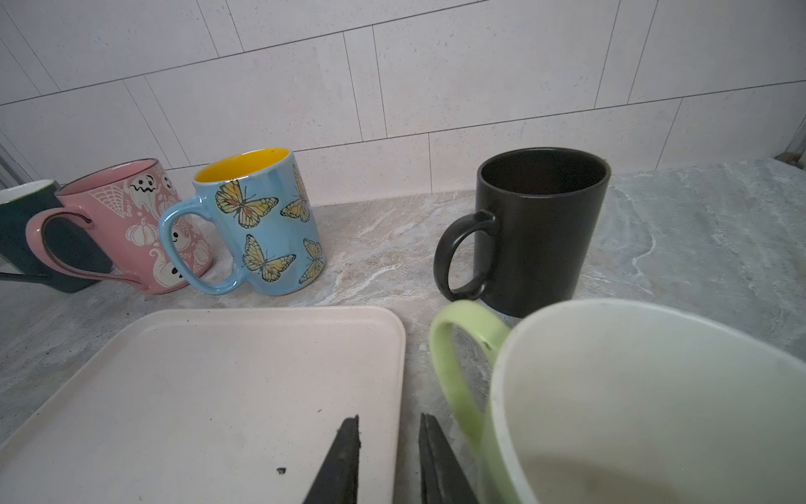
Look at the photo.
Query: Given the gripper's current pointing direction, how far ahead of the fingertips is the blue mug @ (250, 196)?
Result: 16.6 cm more.
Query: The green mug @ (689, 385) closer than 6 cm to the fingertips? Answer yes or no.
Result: No
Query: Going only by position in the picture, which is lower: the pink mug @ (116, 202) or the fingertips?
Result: In the picture, the fingertips appear lower than the pink mug @ (116, 202).
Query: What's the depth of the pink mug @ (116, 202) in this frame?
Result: 26.2 cm or so.
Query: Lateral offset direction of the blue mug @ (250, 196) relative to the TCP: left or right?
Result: Left, no doubt.
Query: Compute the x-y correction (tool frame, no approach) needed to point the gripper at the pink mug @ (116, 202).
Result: 25.0 cm to the left and 2.5 cm up in the gripper frame.
